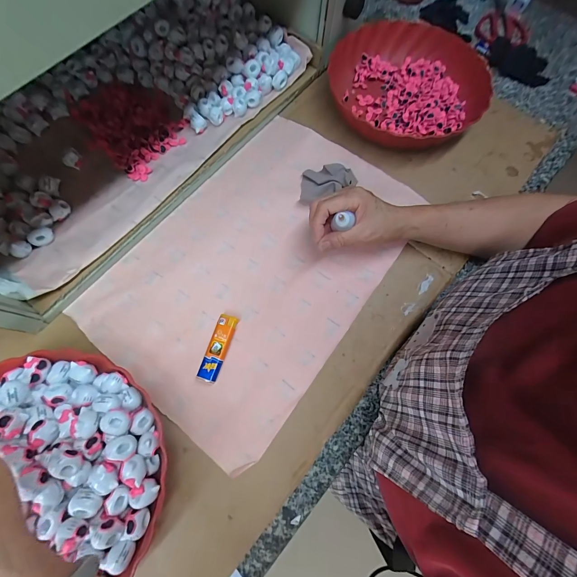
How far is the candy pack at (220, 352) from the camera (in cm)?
34.5
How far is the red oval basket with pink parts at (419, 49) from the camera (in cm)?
45.9
